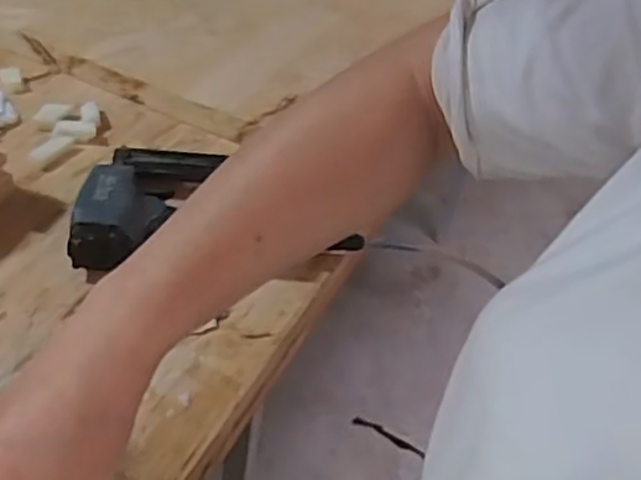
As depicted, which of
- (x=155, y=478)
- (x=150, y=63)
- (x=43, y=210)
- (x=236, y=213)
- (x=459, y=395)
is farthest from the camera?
(x=150, y=63)

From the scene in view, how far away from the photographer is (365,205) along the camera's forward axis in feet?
1.198

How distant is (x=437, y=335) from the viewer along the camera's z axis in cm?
176.1

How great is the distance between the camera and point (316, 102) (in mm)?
368

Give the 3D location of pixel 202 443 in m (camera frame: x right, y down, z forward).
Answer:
(-0.091, 0.152, 0.555)

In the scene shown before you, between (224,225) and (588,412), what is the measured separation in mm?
173

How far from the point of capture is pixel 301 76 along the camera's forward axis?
89.8cm

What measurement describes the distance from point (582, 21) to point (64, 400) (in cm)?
27.0

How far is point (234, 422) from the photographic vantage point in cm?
59.3

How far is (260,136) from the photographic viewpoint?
361 millimetres

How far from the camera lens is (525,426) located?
26.1 centimetres

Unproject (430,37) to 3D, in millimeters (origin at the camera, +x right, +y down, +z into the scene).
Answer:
(55, -105, 376)

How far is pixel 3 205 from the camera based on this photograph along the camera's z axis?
2.245 ft

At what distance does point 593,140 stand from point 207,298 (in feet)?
0.599

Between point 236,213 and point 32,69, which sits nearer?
point 236,213

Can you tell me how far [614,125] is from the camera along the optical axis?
299mm

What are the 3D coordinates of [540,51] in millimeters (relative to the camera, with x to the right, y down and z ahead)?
(91, -80, 313)

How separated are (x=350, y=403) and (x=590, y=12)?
1357mm

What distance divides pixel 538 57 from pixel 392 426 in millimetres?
1370

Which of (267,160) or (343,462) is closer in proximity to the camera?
(267,160)

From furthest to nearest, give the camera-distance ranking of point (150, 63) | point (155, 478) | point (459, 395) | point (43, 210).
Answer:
point (150, 63), point (43, 210), point (155, 478), point (459, 395)

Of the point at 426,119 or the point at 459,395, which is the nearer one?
the point at 459,395

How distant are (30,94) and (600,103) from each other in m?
0.750
